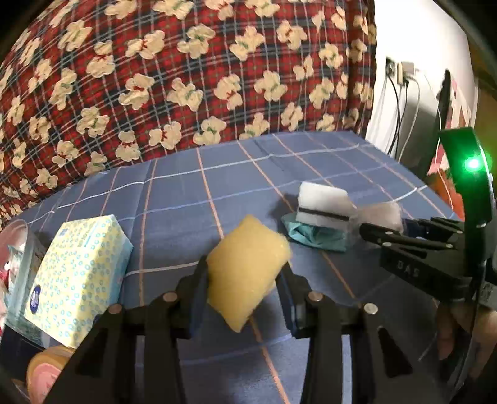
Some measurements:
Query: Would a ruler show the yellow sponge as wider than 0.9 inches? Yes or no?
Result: yes
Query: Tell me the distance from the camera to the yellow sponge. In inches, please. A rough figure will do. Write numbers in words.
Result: four inches
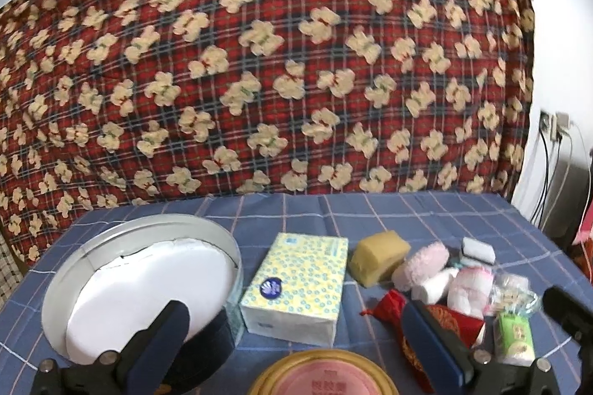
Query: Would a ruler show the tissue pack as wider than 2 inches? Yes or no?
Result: yes
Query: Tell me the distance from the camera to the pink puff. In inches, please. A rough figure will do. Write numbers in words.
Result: ten inches
